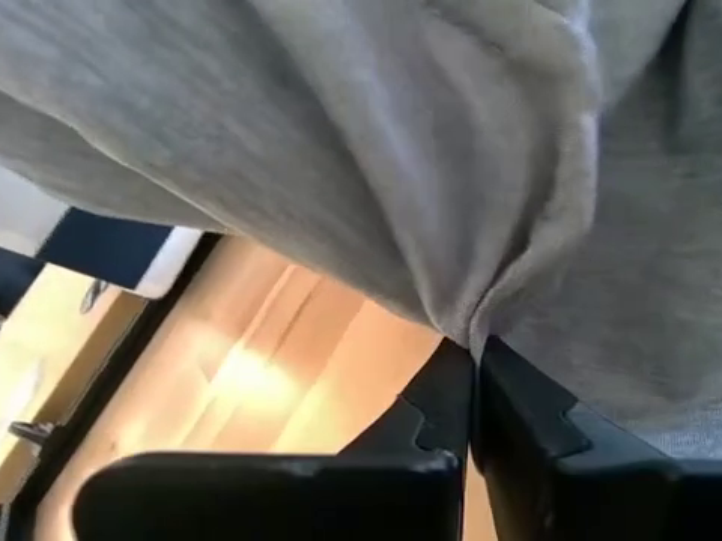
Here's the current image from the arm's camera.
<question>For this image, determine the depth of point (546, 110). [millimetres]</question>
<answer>That's 97 millimetres.</answer>
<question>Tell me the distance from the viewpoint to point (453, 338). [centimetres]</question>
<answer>It's 10.1 centimetres away.</answer>
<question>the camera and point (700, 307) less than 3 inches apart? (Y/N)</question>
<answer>N</answer>
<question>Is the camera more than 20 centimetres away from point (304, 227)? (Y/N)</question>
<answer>N</answer>
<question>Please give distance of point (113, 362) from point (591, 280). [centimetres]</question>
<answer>Just about 38.8 centimetres.</answer>
